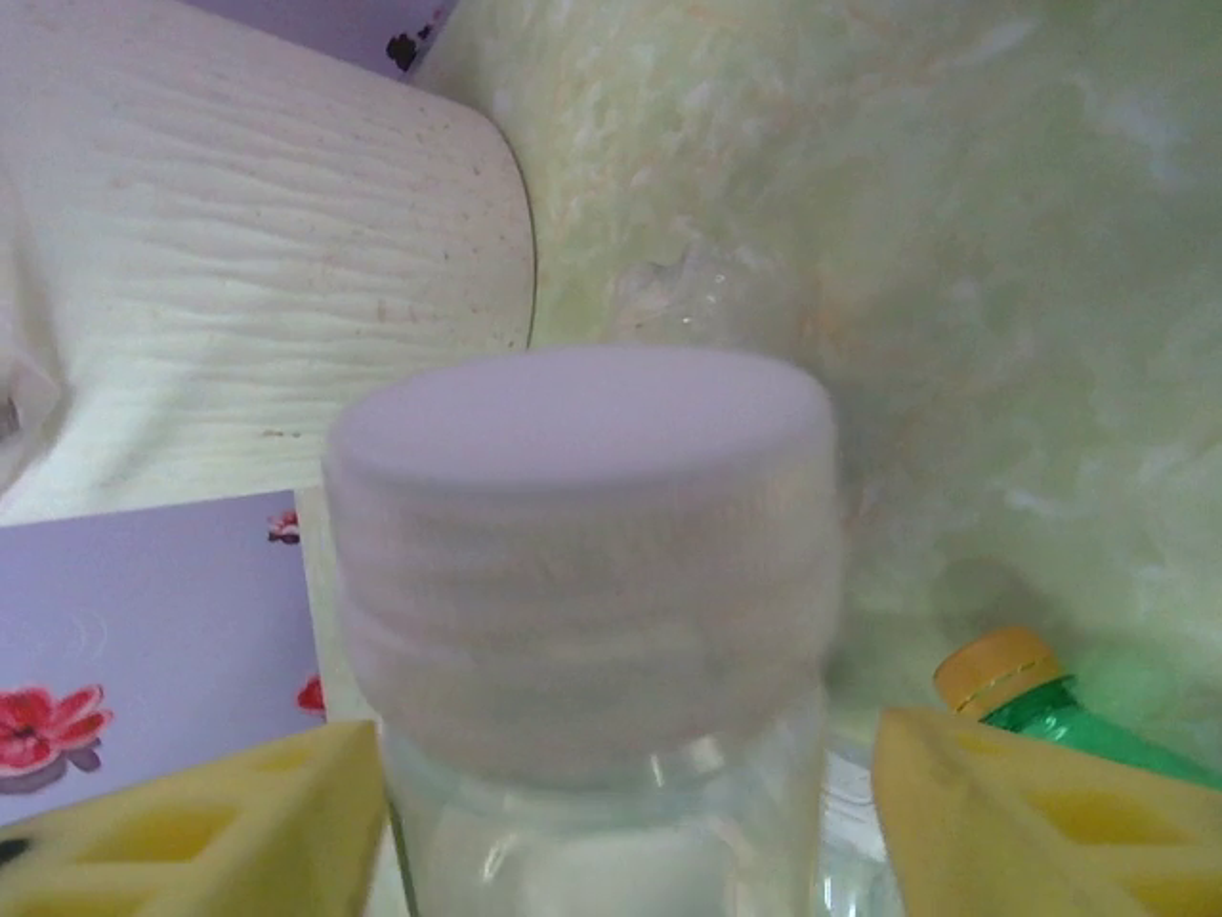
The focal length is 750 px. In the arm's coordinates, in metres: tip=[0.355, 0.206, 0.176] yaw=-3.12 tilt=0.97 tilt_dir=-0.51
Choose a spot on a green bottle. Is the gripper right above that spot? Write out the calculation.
Green bottle: pixel (1007, 682)
Going straight down, the gripper lands at: (1112, 587)
Error right in the image ~ -0.013 m
Error up in the image ~ -0.021 m
Image right, in the arm's axes = (cos(yaw), sin(yaw)) = (cos(-3.12), sin(-3.12)) = (-1.000, -0.022)
Image up, in the arm's axes = (-sin(yaw), cos(yaw)) = (0.022, -1.000)
Move = error right * image right + error up * image up = -0.013 * (-1.000, -0.022) + (-0.021) * (0.022, -1.000) = (0.013, 0.021) m
Goal = tip + move = (0.355, 0.206) + (0.013, 0.021) = (0.368, 0.227) m
Distance to move = sqrt(0.013**2 + 0.021**2) = 0.025 m
Lined up (within 0.02 m)? 0.025 >= 0.02, so no
